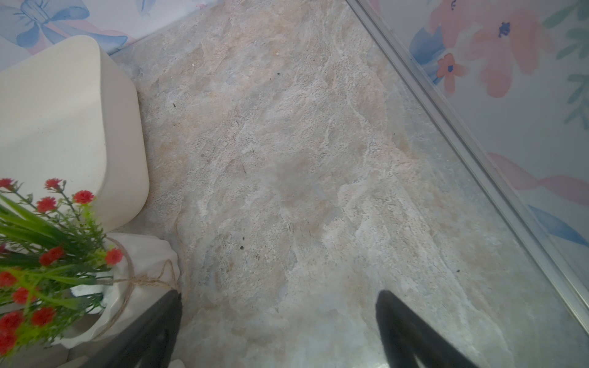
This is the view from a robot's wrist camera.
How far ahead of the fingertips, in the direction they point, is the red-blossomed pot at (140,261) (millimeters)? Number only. 96
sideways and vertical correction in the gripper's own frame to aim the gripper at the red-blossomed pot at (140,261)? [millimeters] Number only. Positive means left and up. (149, -76)
